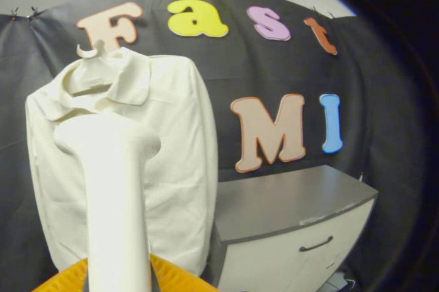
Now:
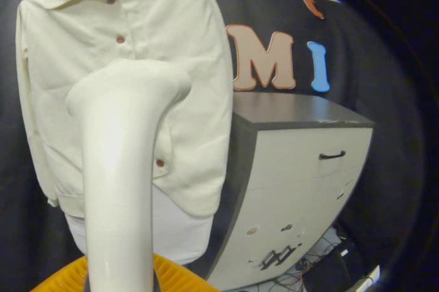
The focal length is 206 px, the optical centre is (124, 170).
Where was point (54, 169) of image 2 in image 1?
[62, 256]
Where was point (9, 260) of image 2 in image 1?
out of view
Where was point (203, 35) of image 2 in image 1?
[186, 160]
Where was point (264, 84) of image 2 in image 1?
[270, 160]
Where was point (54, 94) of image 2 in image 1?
[61, 206]
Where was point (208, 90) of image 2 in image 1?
[185, 212]
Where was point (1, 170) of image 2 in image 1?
[22, 244]
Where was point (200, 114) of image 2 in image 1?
[177, 231]
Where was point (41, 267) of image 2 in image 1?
out of view
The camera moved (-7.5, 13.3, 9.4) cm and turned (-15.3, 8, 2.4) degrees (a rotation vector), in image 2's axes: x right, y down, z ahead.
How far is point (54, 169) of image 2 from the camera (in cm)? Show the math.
Same point in image 1: (62, 256)
Lens distortion: too large to triangulate
Depth by eye ≈ 39.8 cm
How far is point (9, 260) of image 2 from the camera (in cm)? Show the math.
Same point in image 1: out of view, so can't triangulate
Depth by eye ≈ 47.5 cm
